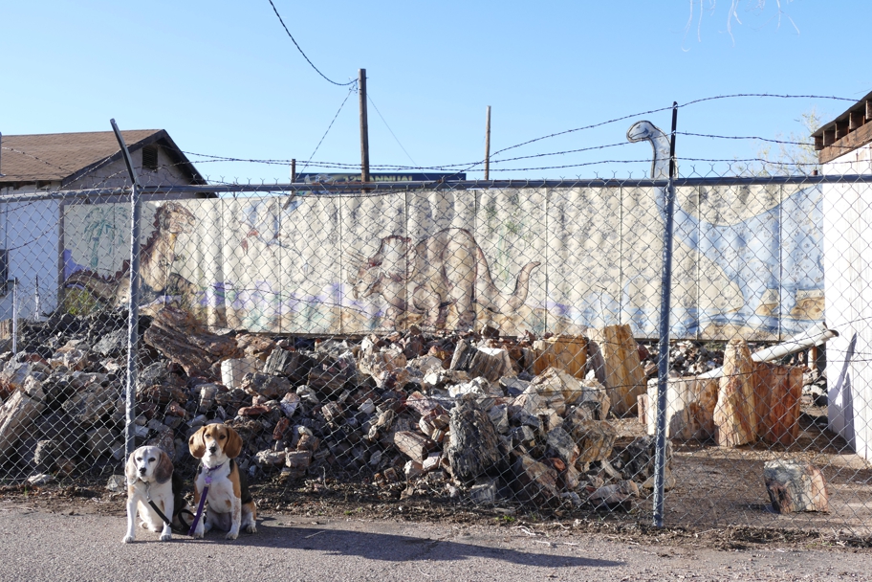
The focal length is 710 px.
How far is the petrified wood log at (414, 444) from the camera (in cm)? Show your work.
Edge pixels: (395, 432), (433, 448)
True size ~ 29.8 cm
Apparent size = sqrt((433 - 395)**2 + (448 - 432)**2) = 41 px
Distance = focal length * true size / apparent size = 710 * 29.8 / 41 = 516.0 cm
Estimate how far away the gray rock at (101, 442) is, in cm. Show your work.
Edge pixels: (88, 449), (111, 430)
True size ~ 22.5 cm
Apparent size = sqrt((111 - 88)**2 + (449 - 430)**2) = 30 px
Distance = focal length * true size / apparent size = 710 * 22.5 / 30 = 532.5 cm
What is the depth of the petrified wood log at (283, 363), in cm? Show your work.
Edge pixels: (266, 358), (297, 367)
True size ~ 27.7 cm
Apparent size = sqrt((297 - 266)**2 + (367 - 358)**2) = 32 px
Distance = focal length * true size / apparent size = 710 * 27.7 / 32 = 614.6 cm
